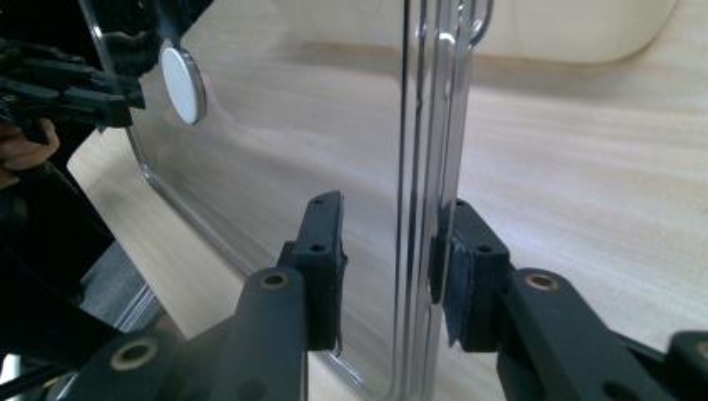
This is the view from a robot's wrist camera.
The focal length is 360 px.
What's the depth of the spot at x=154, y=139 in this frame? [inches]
~11.6 inches
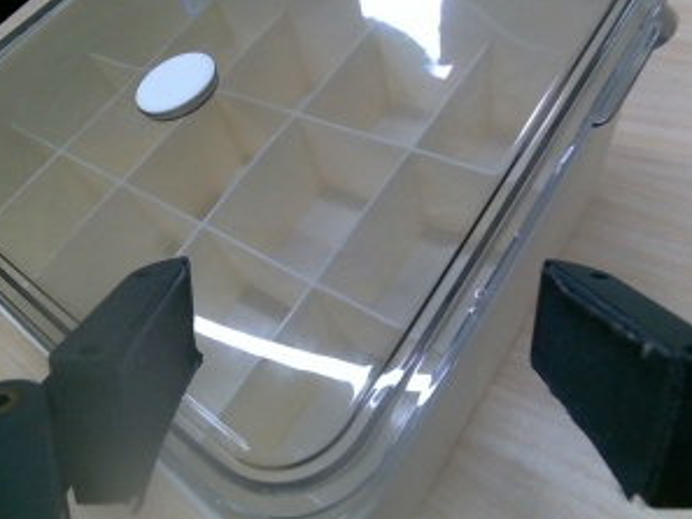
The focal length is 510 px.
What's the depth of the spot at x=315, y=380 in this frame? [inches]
~7.5 inches
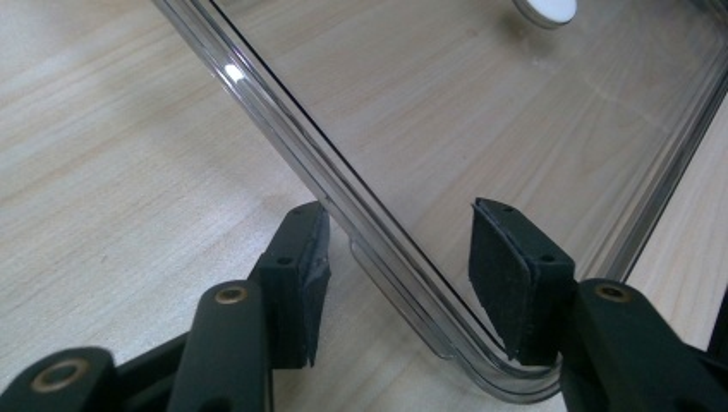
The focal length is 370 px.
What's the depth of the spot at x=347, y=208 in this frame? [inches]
~4.9 inches
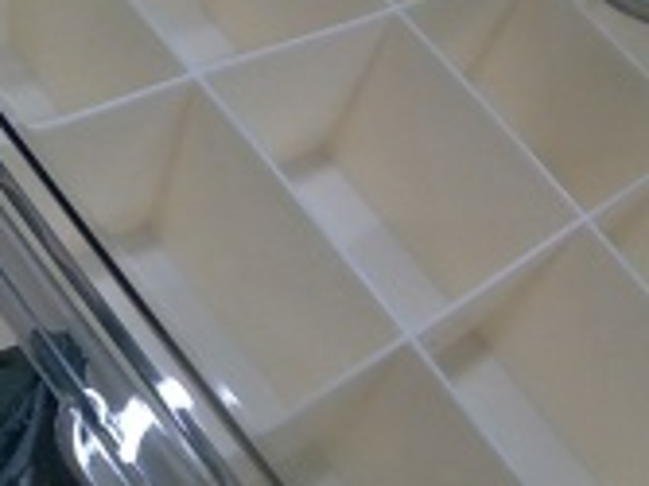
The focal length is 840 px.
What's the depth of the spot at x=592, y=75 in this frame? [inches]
~8.8 inches
